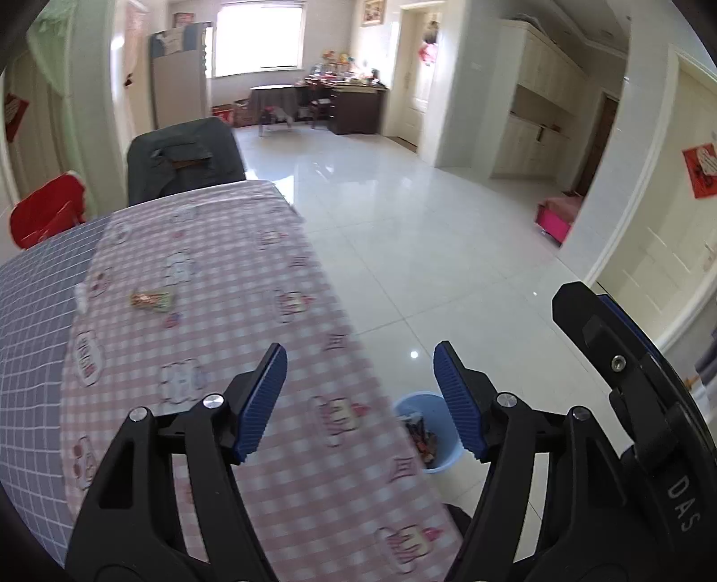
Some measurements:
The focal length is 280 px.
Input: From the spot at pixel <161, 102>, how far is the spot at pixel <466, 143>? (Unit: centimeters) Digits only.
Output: 386
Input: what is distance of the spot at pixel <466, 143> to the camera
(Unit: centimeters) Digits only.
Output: 291
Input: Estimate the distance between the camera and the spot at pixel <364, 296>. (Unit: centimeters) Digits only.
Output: 136
